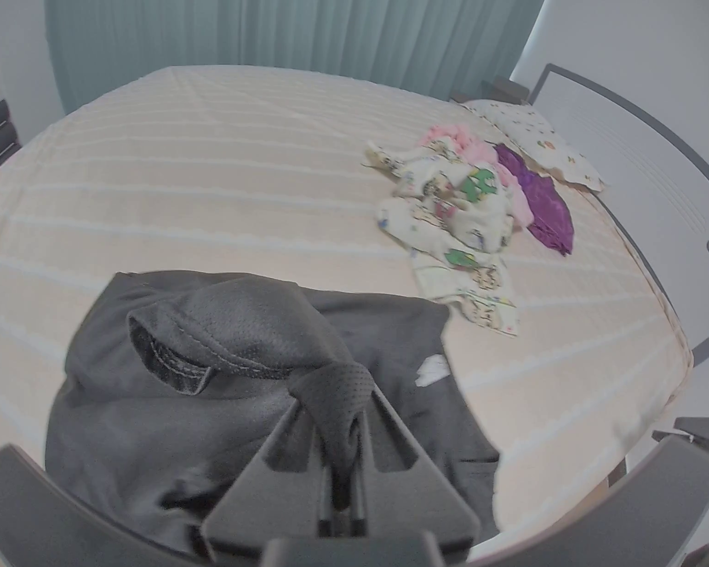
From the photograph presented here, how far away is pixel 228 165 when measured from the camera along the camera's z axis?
299 millimetres

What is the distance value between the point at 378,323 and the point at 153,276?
20.2 centimetres

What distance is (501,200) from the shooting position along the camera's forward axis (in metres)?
0.23

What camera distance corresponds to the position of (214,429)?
11.8 cm

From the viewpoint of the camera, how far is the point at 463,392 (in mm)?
202

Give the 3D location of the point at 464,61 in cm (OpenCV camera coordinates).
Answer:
(72.2, -135.8, 104.1)

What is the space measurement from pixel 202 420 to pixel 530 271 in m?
0.43

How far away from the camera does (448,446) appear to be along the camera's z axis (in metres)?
0.16

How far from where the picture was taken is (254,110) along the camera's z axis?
432 mm

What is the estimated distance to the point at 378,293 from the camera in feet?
0.72

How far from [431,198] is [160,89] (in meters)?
0.88

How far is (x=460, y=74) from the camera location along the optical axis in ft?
3.68

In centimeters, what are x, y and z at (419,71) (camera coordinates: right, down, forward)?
(41.8, -126.2, 109.4)

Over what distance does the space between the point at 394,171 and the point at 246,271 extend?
272 mm

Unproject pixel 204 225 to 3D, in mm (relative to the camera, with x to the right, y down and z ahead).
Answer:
(-168, -63, 233)

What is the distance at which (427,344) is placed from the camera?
0.21 meters

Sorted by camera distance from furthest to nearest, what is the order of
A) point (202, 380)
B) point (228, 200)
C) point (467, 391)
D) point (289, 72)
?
point (289, 72), point (228, 200), point (467, 391), point (202, 380)

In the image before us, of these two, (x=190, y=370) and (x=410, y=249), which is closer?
(x=190, y=370)

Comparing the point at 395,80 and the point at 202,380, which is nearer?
the point at 202,380

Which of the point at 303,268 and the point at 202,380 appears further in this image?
the point at 303,268

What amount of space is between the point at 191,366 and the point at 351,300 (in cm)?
13.4

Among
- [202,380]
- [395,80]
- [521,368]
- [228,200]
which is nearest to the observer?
[202,380]

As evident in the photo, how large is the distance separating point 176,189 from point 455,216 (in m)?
0.35
